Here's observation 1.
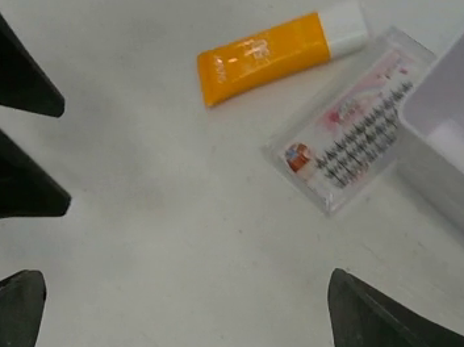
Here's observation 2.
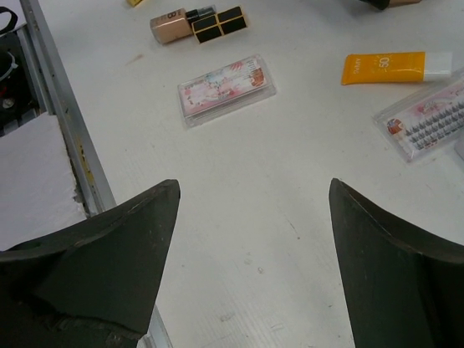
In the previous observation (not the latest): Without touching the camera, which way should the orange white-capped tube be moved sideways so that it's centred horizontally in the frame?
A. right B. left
B

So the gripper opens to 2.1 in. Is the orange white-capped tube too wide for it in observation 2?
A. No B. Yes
A

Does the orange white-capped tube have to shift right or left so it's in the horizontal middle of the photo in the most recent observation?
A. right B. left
B

